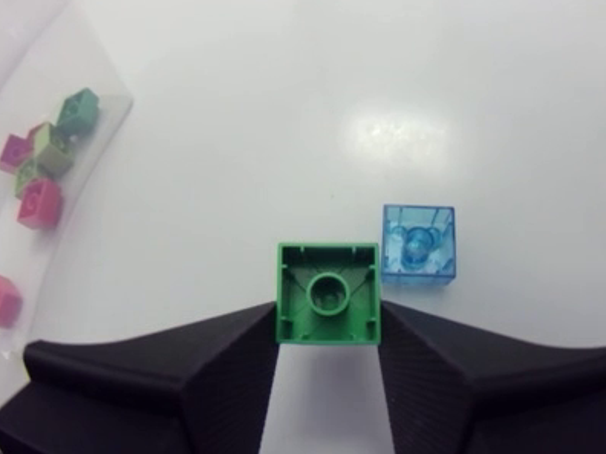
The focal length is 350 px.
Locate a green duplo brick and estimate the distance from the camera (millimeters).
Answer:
(329, 292), 107 millimeters

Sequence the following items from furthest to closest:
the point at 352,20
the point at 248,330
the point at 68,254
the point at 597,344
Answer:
the point at 352,20 > the point at 68,254 > the point at 597,344 > the point at 248,330

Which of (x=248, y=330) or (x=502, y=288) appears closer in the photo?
(x=248, y=330)

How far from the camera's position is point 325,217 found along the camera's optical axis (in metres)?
0.176

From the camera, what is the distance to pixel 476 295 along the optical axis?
0.479 ft

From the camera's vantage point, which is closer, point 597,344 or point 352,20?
point 597,344

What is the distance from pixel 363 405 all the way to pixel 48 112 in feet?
0.819

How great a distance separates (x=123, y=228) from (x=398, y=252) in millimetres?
168

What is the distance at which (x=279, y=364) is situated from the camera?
15.5 centimetres

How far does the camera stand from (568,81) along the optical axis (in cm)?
17.4

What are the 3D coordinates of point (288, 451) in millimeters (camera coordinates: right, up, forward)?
(-9, -106, 139)

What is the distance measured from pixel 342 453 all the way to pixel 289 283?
91mm

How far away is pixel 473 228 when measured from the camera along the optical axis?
0.158m

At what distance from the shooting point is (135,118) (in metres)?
0.239

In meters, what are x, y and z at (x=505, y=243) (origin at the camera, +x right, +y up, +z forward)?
(0.100, -0.009, 0.151)

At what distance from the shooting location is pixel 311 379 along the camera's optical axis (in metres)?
0.149

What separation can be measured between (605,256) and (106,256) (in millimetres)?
297

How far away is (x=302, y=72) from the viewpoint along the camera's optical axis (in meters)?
0.217

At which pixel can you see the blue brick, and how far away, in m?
[426,243], 0.141 m
